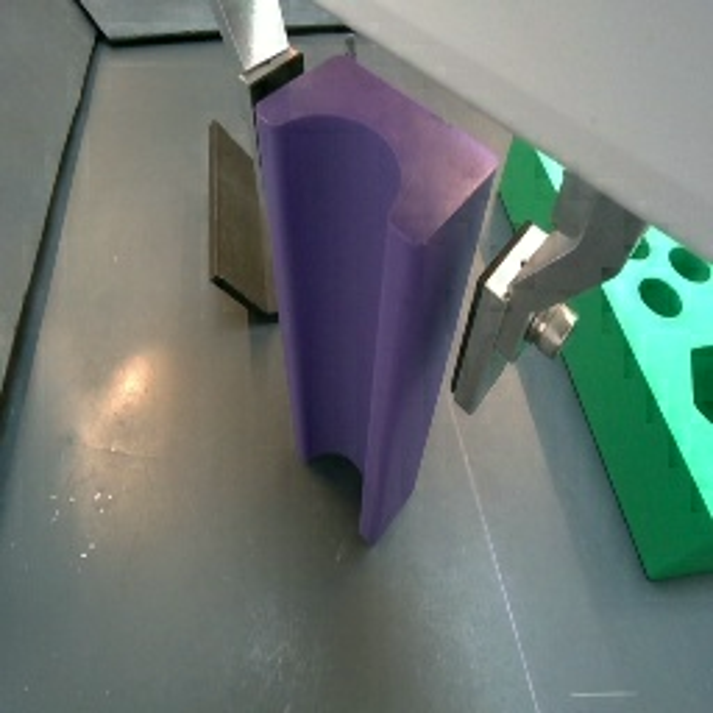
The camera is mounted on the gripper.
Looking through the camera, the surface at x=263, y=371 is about 10 inches away.
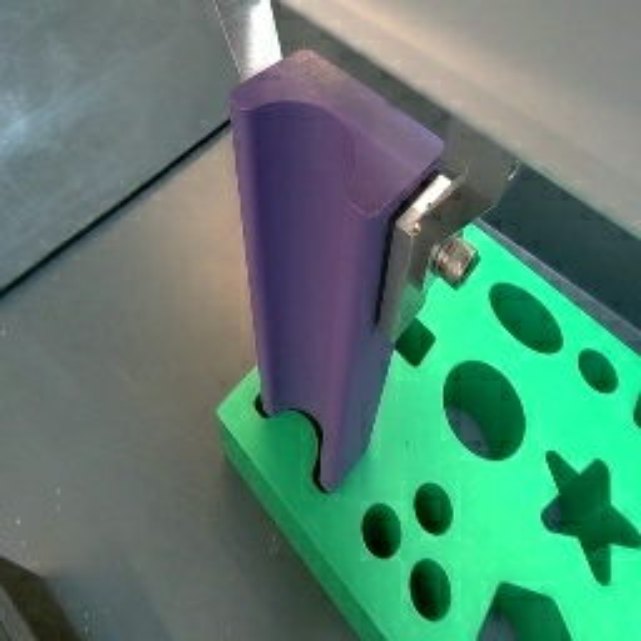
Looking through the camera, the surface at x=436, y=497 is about 9 inches away.
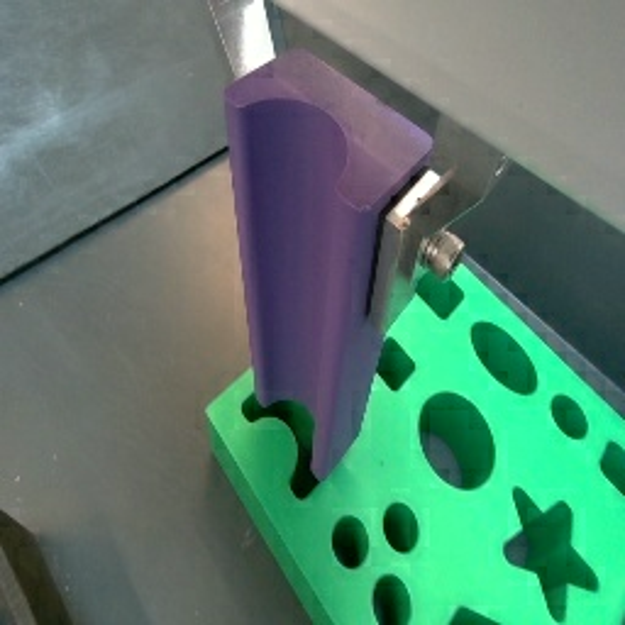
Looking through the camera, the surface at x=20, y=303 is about 13 inches away.
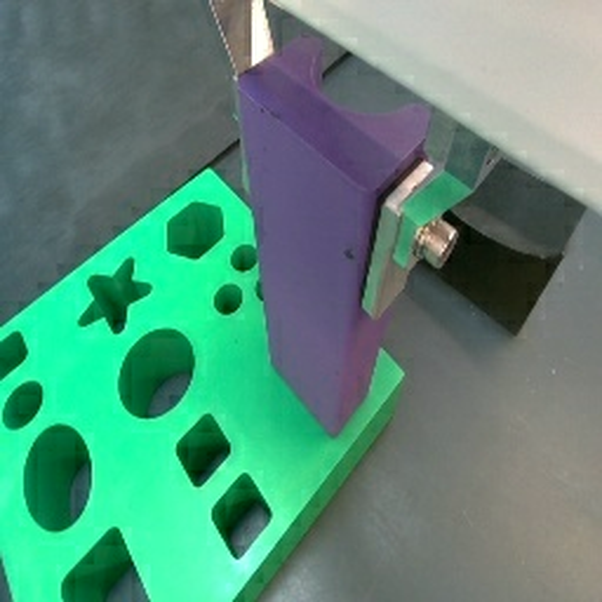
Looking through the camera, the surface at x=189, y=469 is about 10 inches away.
